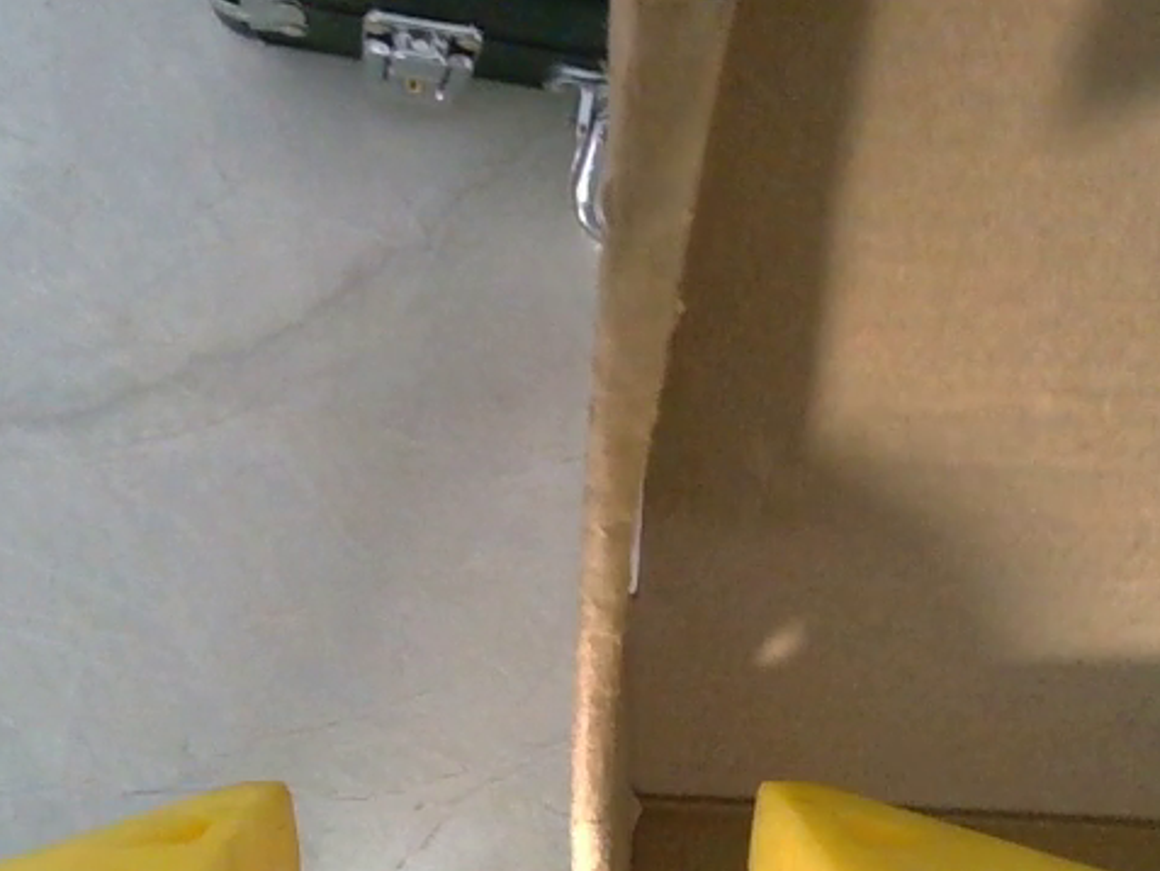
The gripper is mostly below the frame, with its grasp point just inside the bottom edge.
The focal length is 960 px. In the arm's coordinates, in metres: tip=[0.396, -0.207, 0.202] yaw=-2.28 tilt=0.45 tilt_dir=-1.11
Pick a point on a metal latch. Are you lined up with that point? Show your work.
Metal latch: pixel (421, 57)
Going straight down, the gripper lands at: (404, 569)
Error right in the picture ≈ 0.001 m
Error up in the picture ≈ 0.123 m
Picture right, in the arm's axes = (cos(yaw), sin(yaw)) = (cos(-2.28), sin(-2.28)) = (-0.651, -0.759)
Picture up, in the arm's axes = (-sin(yaw), cos(yaw)) = (0.759, -0.651)
Move = error right * picture right + error up * picture up = 0.001 * (-0.651, -0.759) + 0.123 * (0.759, -0.651) = (0.093, -0.081) m
New position = tip + move = (0.396, -0.207) + (0.093, -0.081) = (0.489, -0.288) m
Length of the move = sqrt(0.093^2 + (-0.081)^2) = 0.123 m
Lined up (within 0.02 m)? 0.123 >= 0.02, so no
